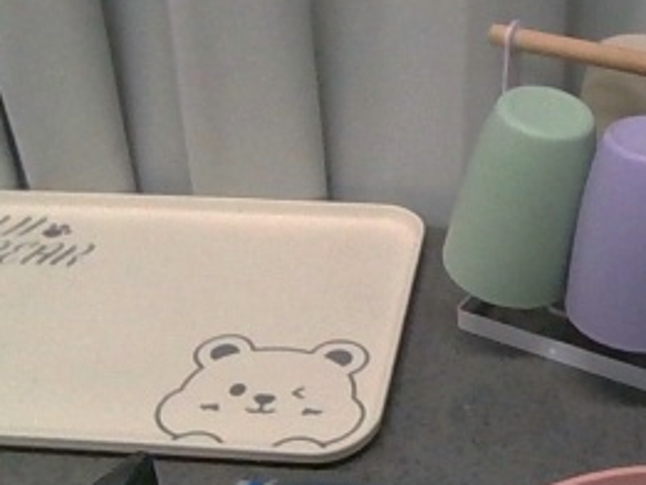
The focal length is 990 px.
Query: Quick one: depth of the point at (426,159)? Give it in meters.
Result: 0.722 m
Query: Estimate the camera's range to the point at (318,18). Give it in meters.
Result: 0.696 m
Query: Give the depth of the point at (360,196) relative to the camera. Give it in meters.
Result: 0.764 m
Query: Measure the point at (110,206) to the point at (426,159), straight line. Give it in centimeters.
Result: 24.8 cm
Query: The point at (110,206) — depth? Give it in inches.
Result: 30.9 in
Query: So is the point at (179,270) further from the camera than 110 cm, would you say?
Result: no
